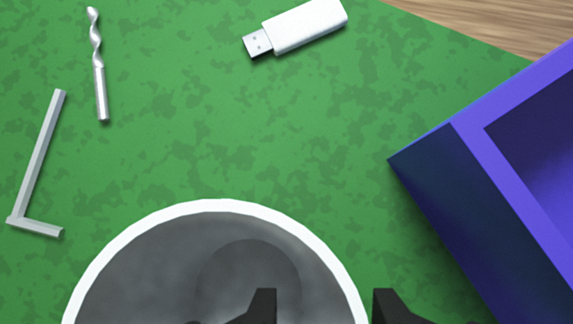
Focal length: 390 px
### What's the depth to the plug at pixel (296, 27)? Answer in a sentence.
I'd say 18.9 centimetres.

### Any idea how far the cup at pixel (213, 272) is from the plug at pixel (296, 27)? Answer in a sentence.
The distance is about 12.3 centimetres.

### How far off is the cup at pixel (213, 272) from whoever took this picture? Tell me briefly.
Depth: 17.5 centimetres.

### If I'm looking through this camera, how far away is the hex key at pixel (33, 173)? Tell me briefly.
Around 18.2 centimetres.

### Check whether the distance from the camera to the point at (505, 135) exceeds 40 centimetres.
no

### between the point at (466, 158) and the point at (421, 274) which is further from camera
Answer in a sentence.
The point at (421, 274) is further.

### is the point at (204, 71) nearer to camera compared to the point at (308, 295)
no

